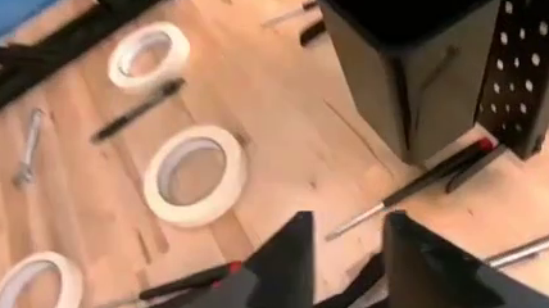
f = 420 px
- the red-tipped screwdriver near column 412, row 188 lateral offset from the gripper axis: right 81 millimetres
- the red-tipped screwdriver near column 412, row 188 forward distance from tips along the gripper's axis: 245 millimetres
